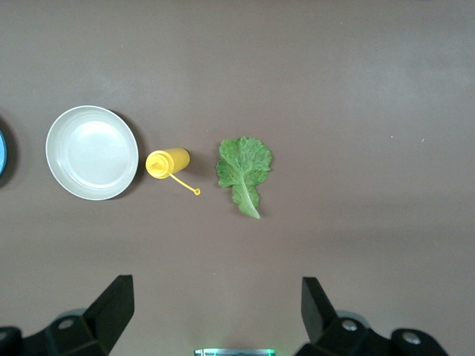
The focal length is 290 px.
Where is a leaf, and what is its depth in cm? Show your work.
Location: (243, 167)
Edges: (234, 202), (249, 138)
Apparent size = √((249 − 234)² + (202 − 138)²) = 66 px
True size ≈ 13.9 cm
Depth = focal length × true size / apparent size = 290 × 13.9 / 66 = 61.1 cm
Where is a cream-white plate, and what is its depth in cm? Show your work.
Location: (91, 144)
Edges: (49, 131), (134, 174)
Apparent size = √((134 − 49)² + (174 − 131)²) = 95 px
True size ≈ 19.8 cm
Depth = focal length × true size / apparent size = 290 × 19.8 / 95 = 60.4 cm
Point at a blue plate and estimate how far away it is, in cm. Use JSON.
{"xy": [2, 139], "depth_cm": 60.8}
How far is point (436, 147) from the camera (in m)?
0.59
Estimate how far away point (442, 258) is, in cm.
63.4
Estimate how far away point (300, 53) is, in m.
0.57
